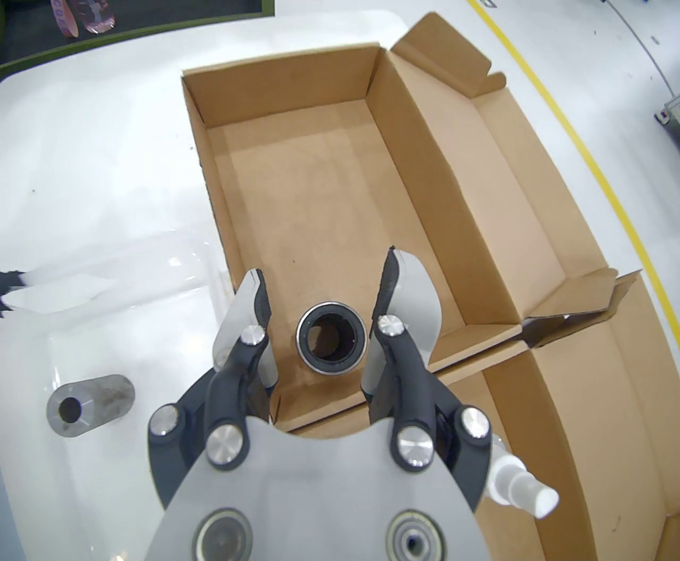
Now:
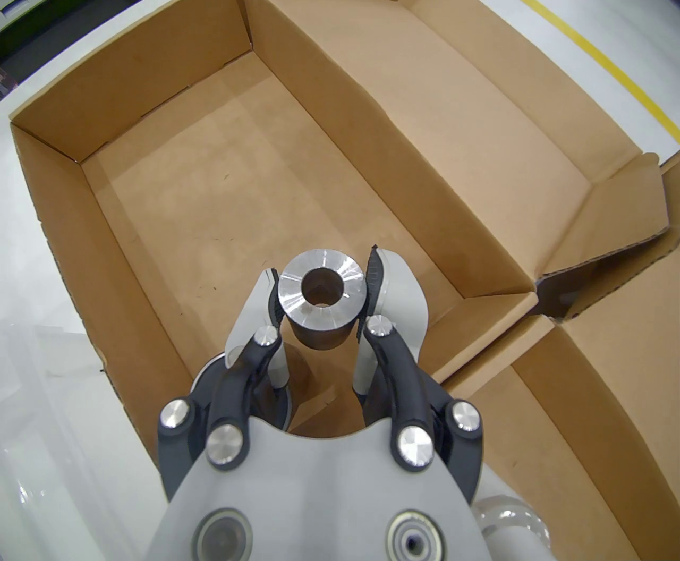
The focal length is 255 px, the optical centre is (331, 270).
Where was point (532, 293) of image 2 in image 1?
[519, 325]
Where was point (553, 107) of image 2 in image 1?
[555, 215]
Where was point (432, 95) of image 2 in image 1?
[485, 184]
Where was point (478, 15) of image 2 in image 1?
[524, 132]
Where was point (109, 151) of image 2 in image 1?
[234, 129]
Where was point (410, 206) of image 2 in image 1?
[451, 251]
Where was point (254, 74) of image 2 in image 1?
[362, 117]
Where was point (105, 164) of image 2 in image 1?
[228, 137]
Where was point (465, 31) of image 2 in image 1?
[511, 140]
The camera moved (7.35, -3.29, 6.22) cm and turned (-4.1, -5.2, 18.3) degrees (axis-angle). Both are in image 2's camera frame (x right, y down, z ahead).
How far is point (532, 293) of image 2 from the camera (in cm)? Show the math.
Same point in image 1: (519, 325)
Lens distortion: too large to triangulate
Depth by eye ≈ 12.5 cm
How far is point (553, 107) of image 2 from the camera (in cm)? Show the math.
Same point in image 1: (555, 215)
Lens distortion: too large to triangulate
Depth by eye ≈ 23.5 cm
